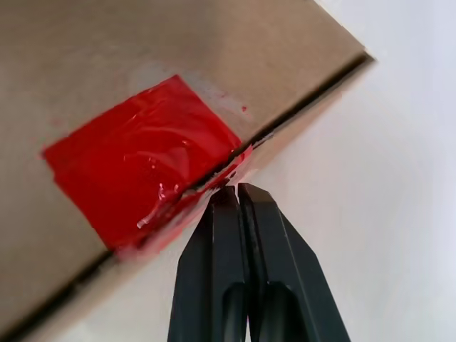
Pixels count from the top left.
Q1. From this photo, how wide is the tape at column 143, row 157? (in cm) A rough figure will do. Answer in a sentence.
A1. Side to side, the width of the tape at column 143, row 157 is about 4 cm.

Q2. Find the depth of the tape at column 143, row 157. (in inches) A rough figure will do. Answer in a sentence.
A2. Seen from the camera, the tape at column 143, row 157 lies at a depth of 3 in.

